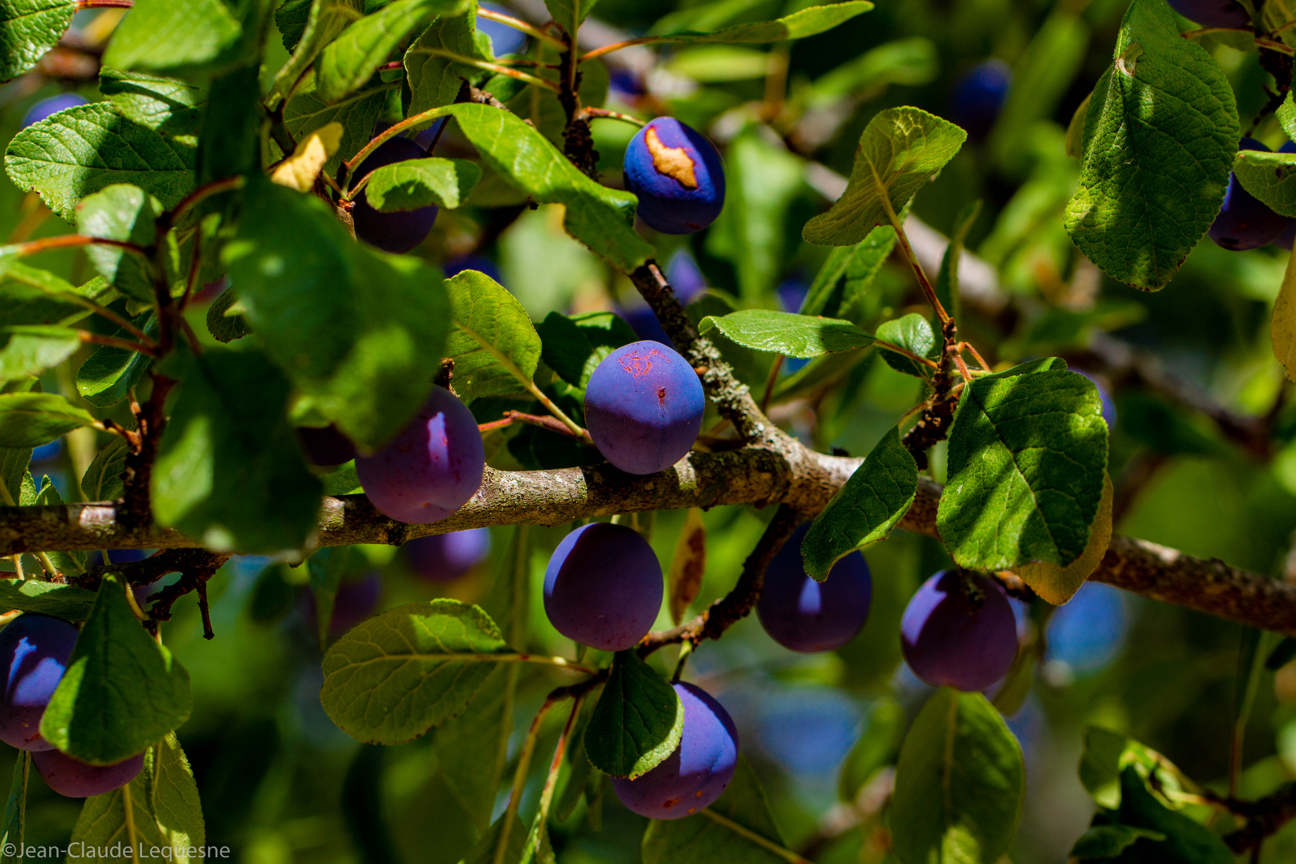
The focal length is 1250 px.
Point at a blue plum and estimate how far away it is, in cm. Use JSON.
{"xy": [644, 407], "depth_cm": 25.5}
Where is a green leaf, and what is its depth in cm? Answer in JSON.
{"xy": [337, 311], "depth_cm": 18.2}
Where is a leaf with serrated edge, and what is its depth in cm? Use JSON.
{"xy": [1024, 469], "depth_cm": 23.9}
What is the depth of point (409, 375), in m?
0.185
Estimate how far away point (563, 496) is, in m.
0.258
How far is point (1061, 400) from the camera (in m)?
0.240
